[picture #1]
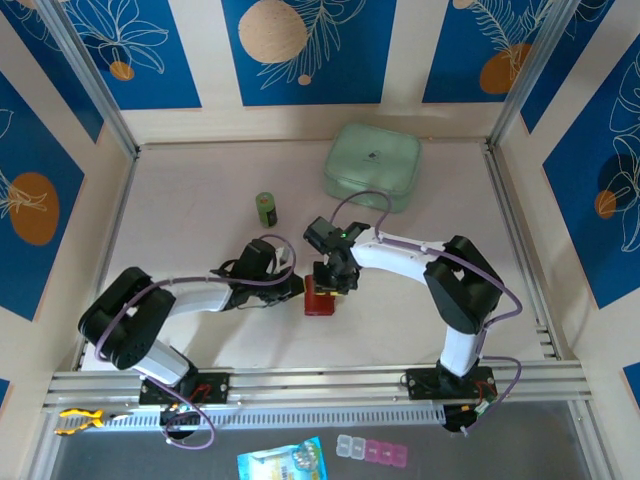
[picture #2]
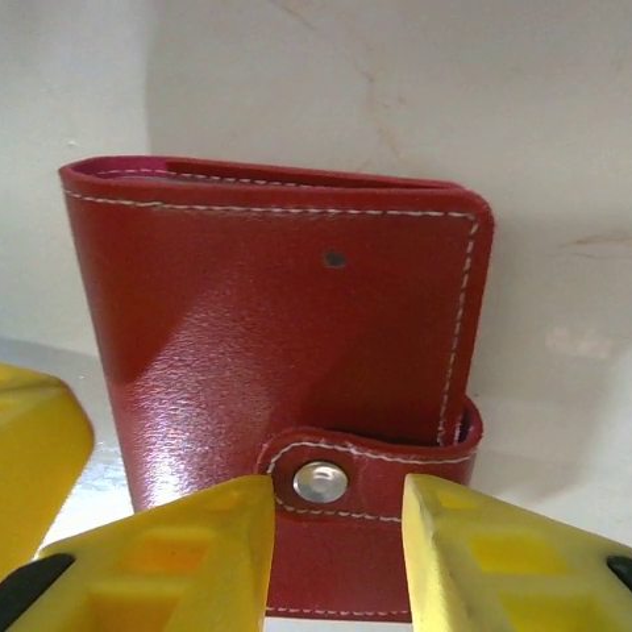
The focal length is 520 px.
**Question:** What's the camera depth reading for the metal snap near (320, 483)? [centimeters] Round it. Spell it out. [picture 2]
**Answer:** Nine centimetres.

